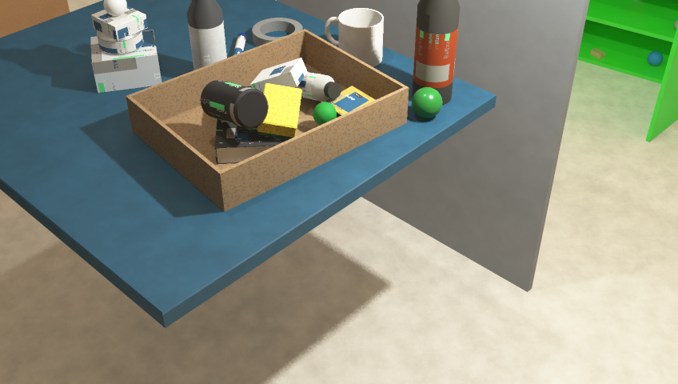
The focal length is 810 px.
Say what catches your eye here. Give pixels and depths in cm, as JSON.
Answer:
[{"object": "bottle", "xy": [319, 87], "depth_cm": 147.4}, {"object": "mug", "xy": [359, 38], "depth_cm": 160.3}, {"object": "can", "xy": [234, 103], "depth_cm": 130.0}, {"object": "box", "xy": [126, 66], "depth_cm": 155.5}]

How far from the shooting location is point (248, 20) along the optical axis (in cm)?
182.1

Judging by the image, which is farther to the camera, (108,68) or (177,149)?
(108,68)

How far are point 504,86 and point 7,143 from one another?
43.16 inches

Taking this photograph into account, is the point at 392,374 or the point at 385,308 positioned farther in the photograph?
the point at 385,308

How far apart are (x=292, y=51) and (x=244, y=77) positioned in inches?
4.67

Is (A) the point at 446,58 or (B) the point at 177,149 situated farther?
(A) the point at 446,58

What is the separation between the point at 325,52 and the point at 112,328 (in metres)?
0.963

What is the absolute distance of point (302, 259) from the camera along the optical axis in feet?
7.460

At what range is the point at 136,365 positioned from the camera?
197.7 cm

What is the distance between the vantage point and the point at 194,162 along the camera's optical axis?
1.300m

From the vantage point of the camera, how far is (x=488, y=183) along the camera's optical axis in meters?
2.088

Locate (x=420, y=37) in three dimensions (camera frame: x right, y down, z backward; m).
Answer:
(0.147, -0.280, -1.462)

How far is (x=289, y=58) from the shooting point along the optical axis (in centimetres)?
162.4

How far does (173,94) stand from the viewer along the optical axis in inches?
58.22

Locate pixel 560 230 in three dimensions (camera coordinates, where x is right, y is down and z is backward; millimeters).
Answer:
(650, 114, -2368)

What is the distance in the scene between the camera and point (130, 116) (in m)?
1.442

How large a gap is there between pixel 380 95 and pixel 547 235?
41.07 inches
